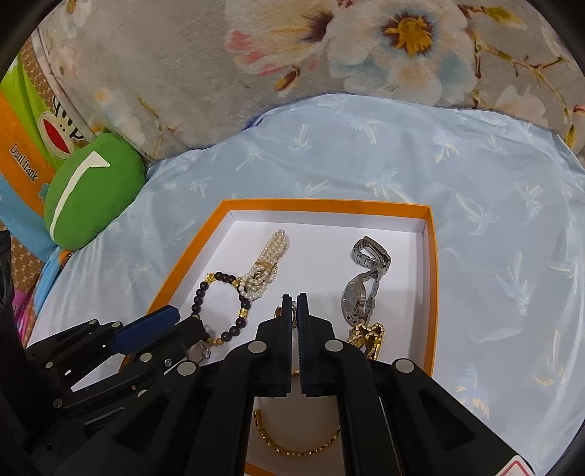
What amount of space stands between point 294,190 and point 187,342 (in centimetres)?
19.0

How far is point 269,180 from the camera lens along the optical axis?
271 mm

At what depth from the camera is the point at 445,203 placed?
176 mm

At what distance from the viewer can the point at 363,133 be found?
242 mm

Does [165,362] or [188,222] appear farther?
[188,222]

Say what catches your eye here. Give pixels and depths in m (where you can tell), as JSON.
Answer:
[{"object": "green cushion", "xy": [91, 190]}, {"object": "silver watch", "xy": [360, 289], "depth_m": 0.150}]

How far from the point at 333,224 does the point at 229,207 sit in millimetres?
114

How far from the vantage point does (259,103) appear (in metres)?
0.327

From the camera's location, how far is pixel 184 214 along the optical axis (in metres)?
0.288

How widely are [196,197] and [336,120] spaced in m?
0.223

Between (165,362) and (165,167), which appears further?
(165,167)

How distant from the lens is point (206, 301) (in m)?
0.190

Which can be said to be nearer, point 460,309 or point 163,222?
point 460,309

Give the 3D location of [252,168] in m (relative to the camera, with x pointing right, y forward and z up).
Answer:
(-0.056, 0.295, 0.107)

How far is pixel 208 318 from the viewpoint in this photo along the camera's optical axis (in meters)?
0.178

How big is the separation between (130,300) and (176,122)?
348 mm

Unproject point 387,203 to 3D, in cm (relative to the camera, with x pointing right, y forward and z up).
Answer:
(7.5, 16.8, 3.5)

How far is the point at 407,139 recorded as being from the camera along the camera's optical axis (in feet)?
0.714
